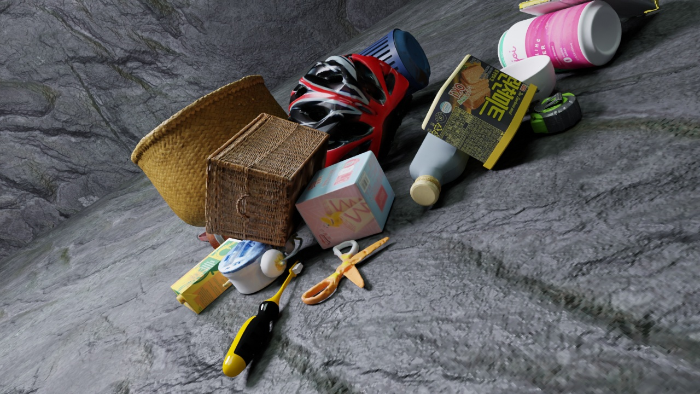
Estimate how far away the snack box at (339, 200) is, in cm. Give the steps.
Opposite edges: (303, 220), (390, 184)
Actual span across the line of sight ≈ 12.6 cm
Span in the image = √((390 - 303)² + (220 - 184)²) = 94 px
Focal length ≈ 500 px
Distance from the camera = focal length · actual span / span in the image = 500 · 12.6 / 94 = 67.0 cm
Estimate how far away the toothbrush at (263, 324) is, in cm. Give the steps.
Opposite edges: (302, 263), (227, 376)
Actual span across the line of sight ≈ 15.7 cm
Span in the image = √((302 - 227)² + (376 - 263)²) = 136 px
Distance from the camera = focal length · actual span / span in the image = 500 · 15.7 / 136 = 57.7 cm
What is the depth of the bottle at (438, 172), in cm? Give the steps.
Opposite edges: (449, 144), (416, 202)
Actual span across the line of sight ≈ 8.9 cm
Span in the image = √((449 - 416)² + (202 - 144)²) = 67 px
Distance from the camera = focal length · actual span / span in the image = 500 · 8.9 / 67 = 66.4 cm
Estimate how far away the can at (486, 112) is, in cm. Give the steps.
Opposite edges: (502, 70), (454, 147)
Actual span across the line of sight ≈ 11.5 cm
Span in the image = √((502 - 454)² + (147 - 70)²) = 91 px
Distance from the camera = focal length · actual span / span in the image = 500 · 11.5 / 91 = 63.2 cm
